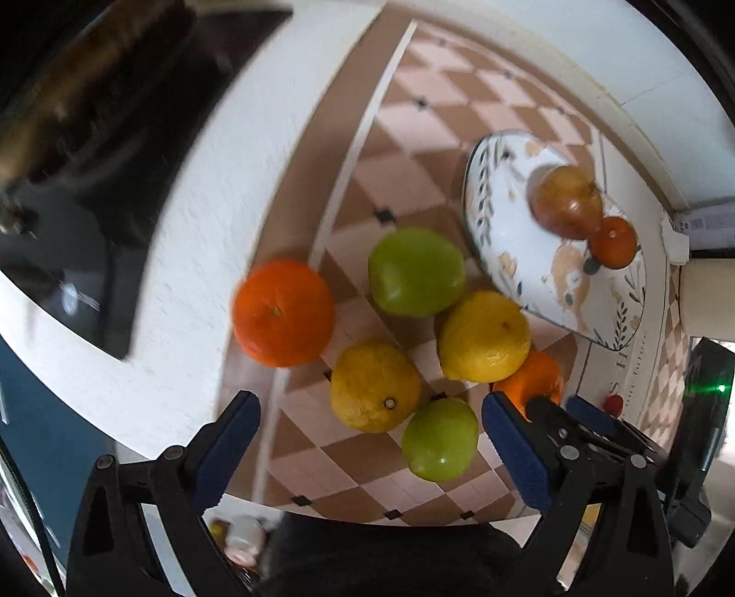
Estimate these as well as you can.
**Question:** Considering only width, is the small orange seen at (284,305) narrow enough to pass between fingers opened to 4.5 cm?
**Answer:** no

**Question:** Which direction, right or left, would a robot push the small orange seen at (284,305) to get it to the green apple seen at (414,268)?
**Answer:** right

